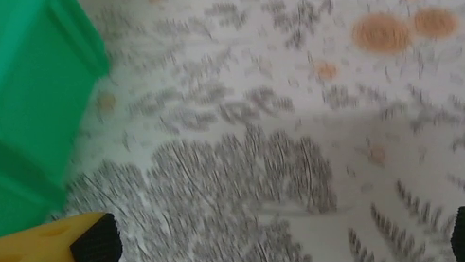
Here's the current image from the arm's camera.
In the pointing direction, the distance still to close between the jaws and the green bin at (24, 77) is 92 mm.
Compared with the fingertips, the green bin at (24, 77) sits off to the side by 124 mm to the left.
